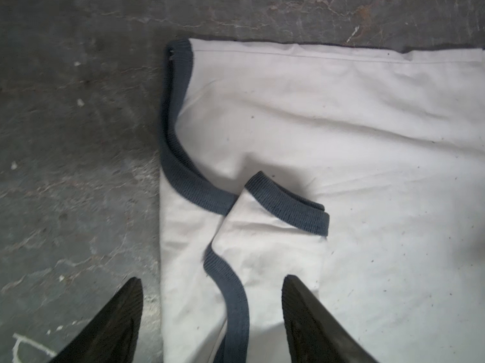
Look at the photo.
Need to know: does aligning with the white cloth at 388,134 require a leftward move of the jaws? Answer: nope
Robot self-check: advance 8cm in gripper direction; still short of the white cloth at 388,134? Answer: yep
